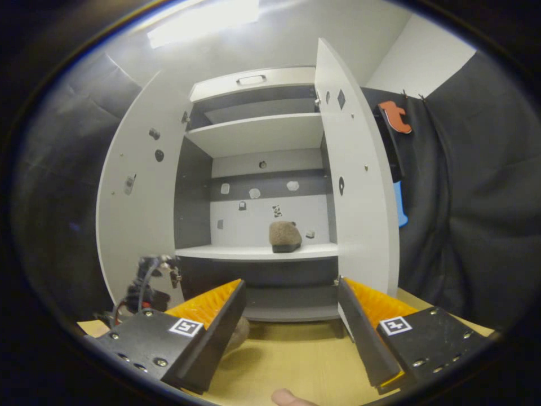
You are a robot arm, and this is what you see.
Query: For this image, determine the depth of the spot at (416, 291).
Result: About 61.8 cm
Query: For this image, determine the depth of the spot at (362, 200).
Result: About 22.6 cm
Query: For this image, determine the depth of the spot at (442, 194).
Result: About 63.1 cm
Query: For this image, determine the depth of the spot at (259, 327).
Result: About 47.9 cm
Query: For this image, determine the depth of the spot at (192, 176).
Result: About 63.0 cm
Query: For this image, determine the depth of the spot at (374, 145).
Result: About 17.1 cm
